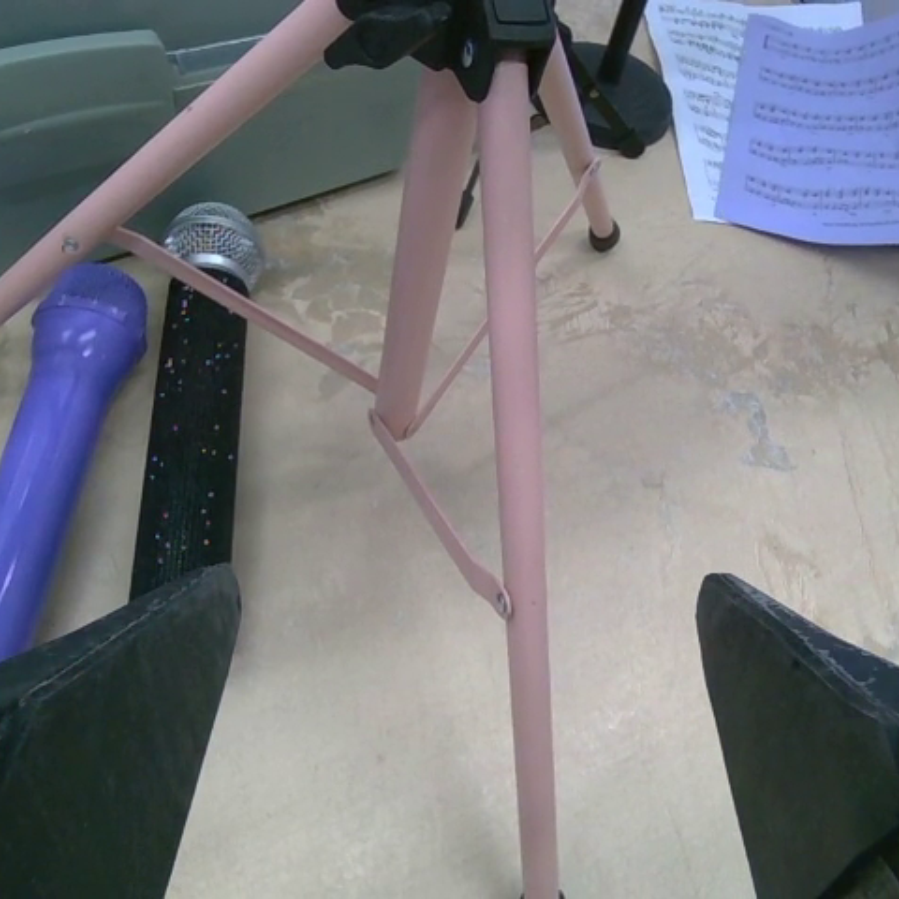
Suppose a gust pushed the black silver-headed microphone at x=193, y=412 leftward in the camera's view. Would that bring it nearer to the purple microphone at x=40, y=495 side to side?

yes

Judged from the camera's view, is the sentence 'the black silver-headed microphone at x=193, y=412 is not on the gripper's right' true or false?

true

